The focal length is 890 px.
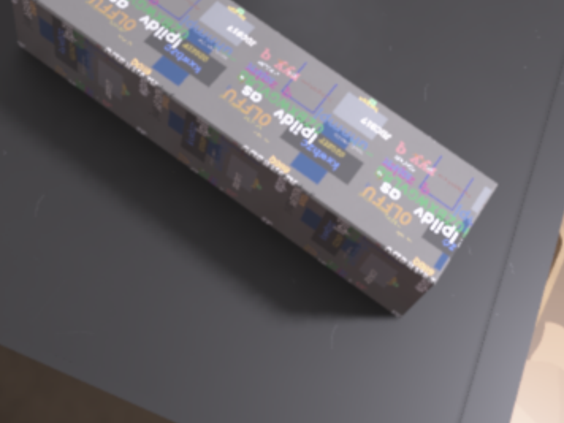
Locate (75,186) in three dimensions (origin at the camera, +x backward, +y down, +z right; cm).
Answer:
(-33.0, -1.0, -7.6)

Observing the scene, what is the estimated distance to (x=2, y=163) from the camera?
32.8 centimetres

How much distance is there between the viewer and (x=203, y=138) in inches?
12.40

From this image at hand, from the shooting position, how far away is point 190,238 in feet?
1.082

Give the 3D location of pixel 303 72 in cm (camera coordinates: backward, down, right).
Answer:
(-32.0, -5.1, 0.8)

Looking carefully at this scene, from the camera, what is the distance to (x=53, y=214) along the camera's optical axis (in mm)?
324

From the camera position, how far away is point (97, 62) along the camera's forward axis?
319 mm

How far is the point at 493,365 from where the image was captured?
0.330m

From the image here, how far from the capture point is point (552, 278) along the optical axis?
896 mm

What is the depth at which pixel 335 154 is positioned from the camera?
0.308 metres

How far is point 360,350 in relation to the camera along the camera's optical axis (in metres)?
0.324

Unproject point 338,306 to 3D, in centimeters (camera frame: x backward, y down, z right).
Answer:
(-32.9, 3.5, 2.1)
